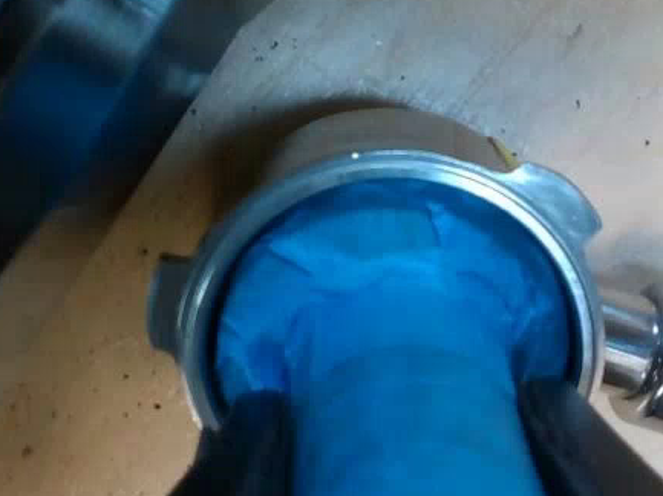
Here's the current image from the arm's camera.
**Question:** Is it more than 24 cm from the camera to the surface at (613, 83)? (Y/N)
**Answer:** N

**Question:** What distance separates the surface at (261, 244) from the camera? I need it in centimetres. Number only.
**Answer:** 12

**Question:** How far away does the surface at (261, 98) sit from the point where this was shot? I need it in centimetres. Number only.
**Answer:** 16

**Question:** How far does the surface at (630, 121) sit from the surface at (261, 244)? I need it in centimetres. Number only.
**Answer:** 8

**Question:** For the log: distance between the surface at (267, 62) and the surface at (130, 368)? I need it in centimetres. Number only.
**Answer:** 6

